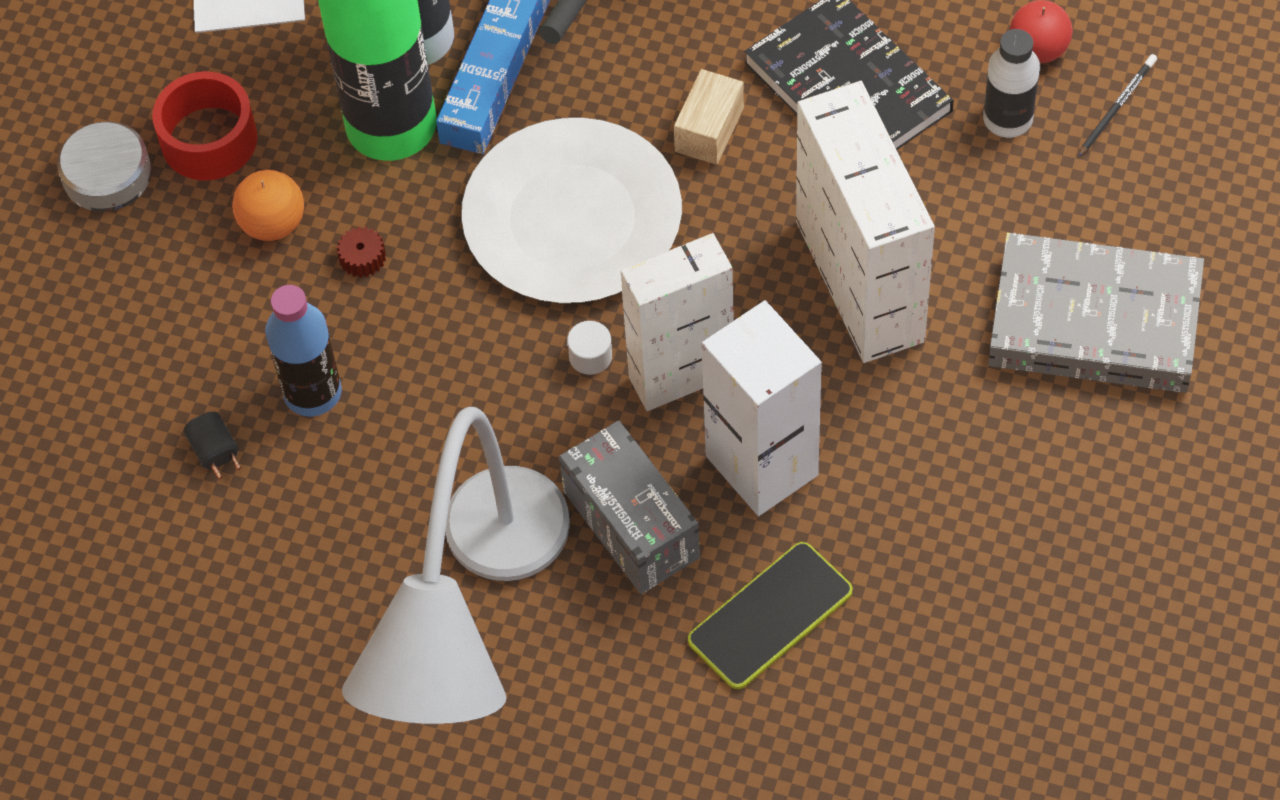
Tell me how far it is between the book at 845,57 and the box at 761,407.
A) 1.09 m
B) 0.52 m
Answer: B)
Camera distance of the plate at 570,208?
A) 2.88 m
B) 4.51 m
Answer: A)
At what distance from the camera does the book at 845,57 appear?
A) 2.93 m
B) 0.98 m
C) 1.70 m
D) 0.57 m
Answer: A)
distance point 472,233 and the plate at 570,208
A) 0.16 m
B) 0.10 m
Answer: B)
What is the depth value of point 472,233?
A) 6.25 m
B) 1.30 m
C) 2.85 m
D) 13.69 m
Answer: C)
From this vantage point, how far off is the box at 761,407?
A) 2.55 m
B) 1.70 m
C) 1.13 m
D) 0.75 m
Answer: A)
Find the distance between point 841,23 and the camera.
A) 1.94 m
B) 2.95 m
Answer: B)
